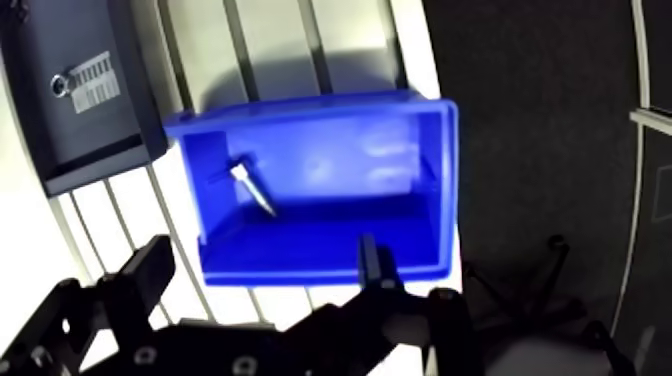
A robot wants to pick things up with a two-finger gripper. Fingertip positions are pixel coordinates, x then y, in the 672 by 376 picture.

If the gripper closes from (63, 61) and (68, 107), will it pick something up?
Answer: Yes

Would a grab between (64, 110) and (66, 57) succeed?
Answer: Yes

